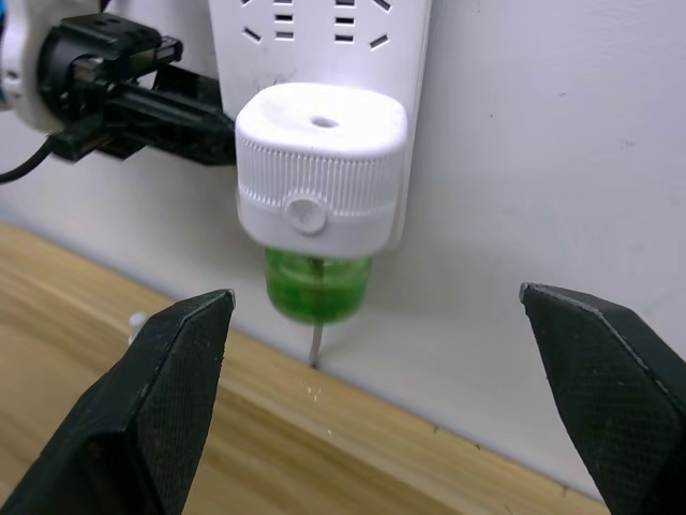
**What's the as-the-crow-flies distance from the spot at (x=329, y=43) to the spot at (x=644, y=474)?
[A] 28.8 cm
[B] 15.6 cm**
B

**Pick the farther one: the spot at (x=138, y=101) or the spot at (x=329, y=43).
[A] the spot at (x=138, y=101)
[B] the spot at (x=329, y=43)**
A

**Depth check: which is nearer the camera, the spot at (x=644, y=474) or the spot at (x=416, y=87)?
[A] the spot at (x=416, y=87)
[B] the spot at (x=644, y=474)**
B

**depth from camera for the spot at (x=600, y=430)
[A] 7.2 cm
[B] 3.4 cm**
A

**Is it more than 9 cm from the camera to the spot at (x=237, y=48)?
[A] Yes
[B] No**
A

